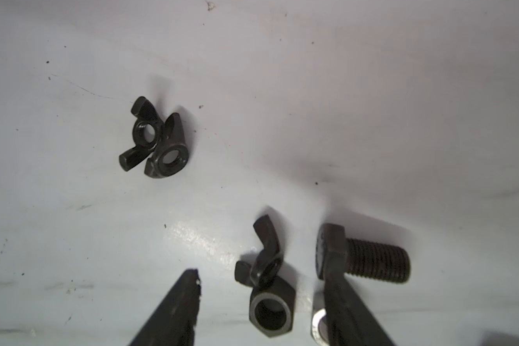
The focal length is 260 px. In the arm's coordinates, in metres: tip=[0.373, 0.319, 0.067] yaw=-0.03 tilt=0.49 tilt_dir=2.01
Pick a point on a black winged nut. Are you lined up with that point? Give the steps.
Black winged nut: pixel (267, 246)
Spot straight below the gripper: (282, 239)
Error right in the image ≈ -0.007 m
Error up in the image ≈ -0.002 m
Image right, in the arm's axes = (cos(yaw), sin(yaw)) = (cos(-0.03), sin(-0.03)) = (1.000, -0.030)
Image up, in the arm's axes = (-sin(yaw), cos(yaw)) = (0.030, 1.000)
Move = error right × image right + error up × image up = -0.007 × (1.000, -0.030) + (-0.002) × (0.030, 1.000) = (-0.007, -0.002) m
New position = tip + move = (0.373, 0.319) + (-0.007, -0.002) = (0.366, 0.317) m
Length of the move = √((-0.007)² + (-0.002)²) = 0.007 m
Lined up (within 0.02 m)? 0.007 < 0.02, so yes
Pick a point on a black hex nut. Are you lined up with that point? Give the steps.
Black hex nut: pixel (272, 313)
Spot straight below the gripper: (282, 239)
Error right in the image ≈ -0.006 m
Error up in the image ≈ -0.039 m
Image right, in the arm's axes = (cos(yaw), sin(yaw)) = (cos(-0.03), sin(-0.03)) = (1.000, -0.030)
Image up, in the arm's axes = (-sin(yaw), cos(yaw)) = (0.030, 1.000)
Move = error right × image right + error up × image up = -0.006 × (1.000, -0.030) + (-0.039) × (0.030, 1.000) = (-0.007, -0.039) m
New position = tip + move = (0.373, 0.319) + (-0.007, -0.039) = (0.366, 0.280) m
Length of the move = √((-0.007)² + (-0.039)²) = 0.040 m
Lined up (within 0.02 m)? 0.040 ≥ 0.02, so no
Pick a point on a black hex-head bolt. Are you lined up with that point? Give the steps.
Black hex-head bolt: pixel (364, 257)
Spot straight below the gripper: (282, 239)
Error right in the image ≈ 0.039 m
Error up in the image ≈ 0.000 m
Image right, in the arm's axes = (cos(yaw), sin(yaw)) = (cos(-0.03), sin(-0.03)) = (1.000, -0.030)
Image up, in the arm's axes = (-sin(yaw), cos(yaw)) = (0.030, 1.000)
Move = error right × image right + error up × image up = 0.039 × (1.000, -0.030) + 0.000 × (0.030, 1.000) = (0.039, -0.001) m
New position = tip + move = (0.373, 0.319) + (0.039, -0.001) = (0.412, 0.318) m
Length of the move = √(0.039² + (-0.001)²) = 0.039 m
Lined up (within 0.02 m)? 0.039 ≥ 0.02, so no
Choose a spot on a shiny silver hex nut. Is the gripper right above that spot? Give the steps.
Shiny silver hex nut: pixel (318, 322)
Spot straight below the gripper: (282, 239)
Error right in the image ≈ 0.019 m
Error up in the image ≈ -0.037 m
Image right, in the arm's axes = (cos(yaw), sin(yaw)) = (cos(-0.03), sin(-0.03)) = (1.000, -0.030)
Image up, in the arm's axes = (-sin(yaw), cos(yaw)) = (0.030, 1.000)
Move = error right × image right + error up × image up = 0.019 × (1.000, -0.030) + (-0.037) × (0.030, 1.000) = (0.018, -0.038) m
New position = tip + move = (0.373, 0.319) + (0.018, -0.038) = (0.391, 0.281) m
Length of the move = √(0.018² + (-0.038)²) = 0.042 m
Lined up (within 0.02 m)? 0.042 ≥ 0.02, so no
